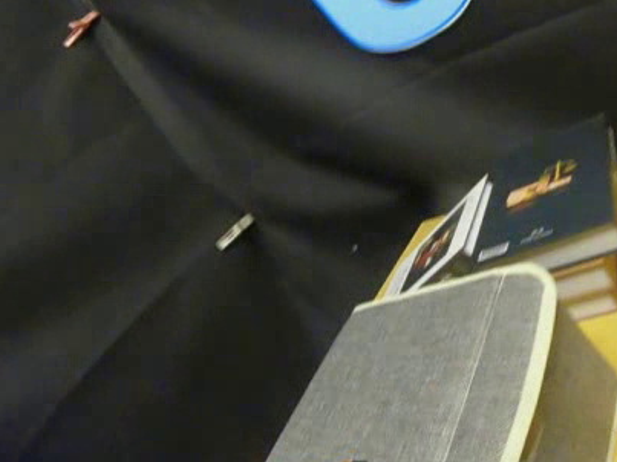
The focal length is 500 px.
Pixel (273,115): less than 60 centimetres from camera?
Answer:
no
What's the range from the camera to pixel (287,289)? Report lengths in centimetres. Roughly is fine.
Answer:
125
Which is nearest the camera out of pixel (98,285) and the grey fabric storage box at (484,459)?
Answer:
grey fabric storage box at (484,459)
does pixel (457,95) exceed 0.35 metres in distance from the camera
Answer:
yes
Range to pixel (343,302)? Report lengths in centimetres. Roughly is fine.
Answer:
125
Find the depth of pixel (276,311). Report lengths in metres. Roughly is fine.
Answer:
1.22
